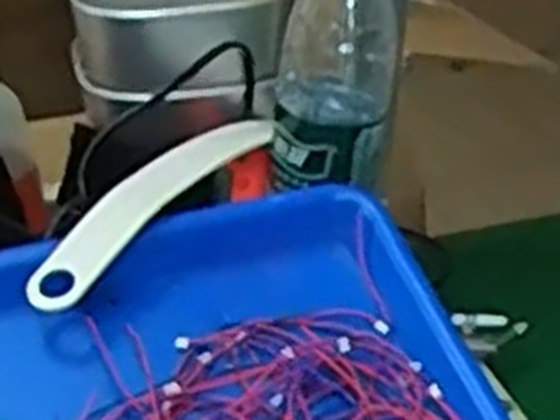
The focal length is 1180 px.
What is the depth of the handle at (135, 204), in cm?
65.4
